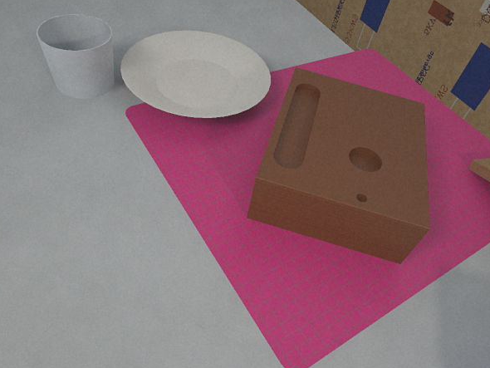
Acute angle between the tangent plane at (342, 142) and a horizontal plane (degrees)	0°
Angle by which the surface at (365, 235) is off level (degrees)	90°
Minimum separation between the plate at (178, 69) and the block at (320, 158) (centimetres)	2.0 cm
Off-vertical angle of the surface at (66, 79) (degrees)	5°
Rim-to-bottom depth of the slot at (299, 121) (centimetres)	0.7 cm
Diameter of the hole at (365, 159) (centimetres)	2.7 cm
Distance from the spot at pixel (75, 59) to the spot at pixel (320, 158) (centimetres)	23.0 cm
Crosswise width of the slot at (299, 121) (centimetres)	2.3 cm
